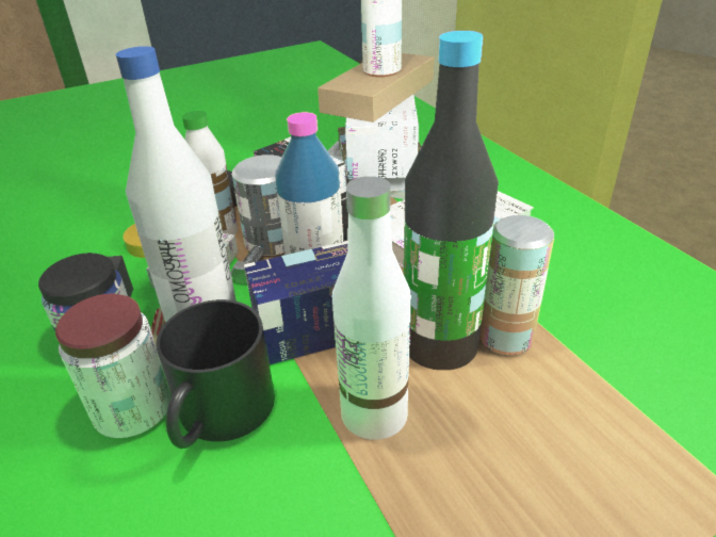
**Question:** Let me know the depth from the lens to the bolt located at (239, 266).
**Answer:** 67.3 cm.

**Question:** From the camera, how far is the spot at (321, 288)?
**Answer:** 54.5 cm.

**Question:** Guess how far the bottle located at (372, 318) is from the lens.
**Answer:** 42.0 cm.

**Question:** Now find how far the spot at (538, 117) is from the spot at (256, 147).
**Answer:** 126.3 cm.

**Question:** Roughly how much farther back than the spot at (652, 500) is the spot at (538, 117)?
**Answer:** 150.7 cm.

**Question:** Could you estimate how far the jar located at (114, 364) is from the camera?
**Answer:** 45.5 cm.

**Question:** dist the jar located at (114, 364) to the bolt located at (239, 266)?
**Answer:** 23.9 cm.

